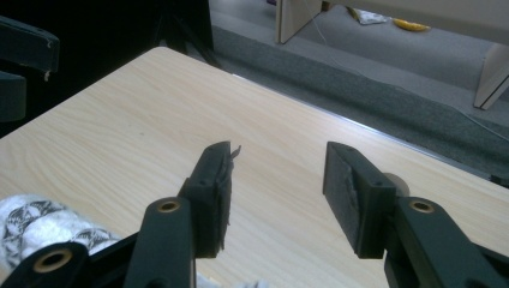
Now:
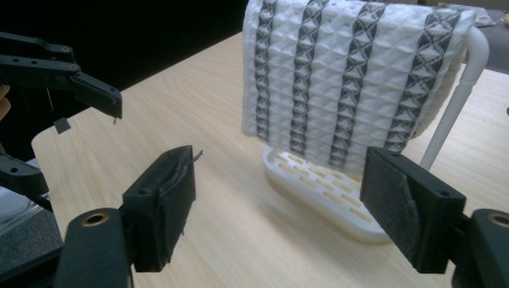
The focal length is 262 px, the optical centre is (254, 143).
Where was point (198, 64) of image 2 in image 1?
[58, 123]
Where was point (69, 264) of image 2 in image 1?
on the gripper
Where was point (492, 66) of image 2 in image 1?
[384, 63]
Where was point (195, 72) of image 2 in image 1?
[52, 137]
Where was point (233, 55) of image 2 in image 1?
[104, 109]
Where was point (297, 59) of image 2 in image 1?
out of view
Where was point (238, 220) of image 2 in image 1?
out of view
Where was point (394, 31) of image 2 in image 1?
out of view
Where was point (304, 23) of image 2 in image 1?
hidden
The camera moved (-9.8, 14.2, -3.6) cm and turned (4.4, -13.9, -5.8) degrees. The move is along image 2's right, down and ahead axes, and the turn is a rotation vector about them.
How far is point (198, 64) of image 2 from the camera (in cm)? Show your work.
Match in image 1: (58, 123)
Lens distortion: small
Without the rotation = (58, 123) rotated by (-4.4, 13.9, 5.8) degrees = (145, 130)
Parallax in y = 130 - 64 = 66 px
Pixels from centre = 130 - 143 = -13 px
Depth = (focal length * move down - pixels from centre * move ahead) / parallax = (262 * 14.2 - (-13) * (-3.6)) / 66 = (3720.4 - 46.8) / 66 = 3673.6 / 66 = 55.7 cm
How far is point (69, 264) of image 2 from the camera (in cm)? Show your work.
Match in image 1: it moves with the camera, so can't triangulate
Estimated depth ~ 5.0 cm
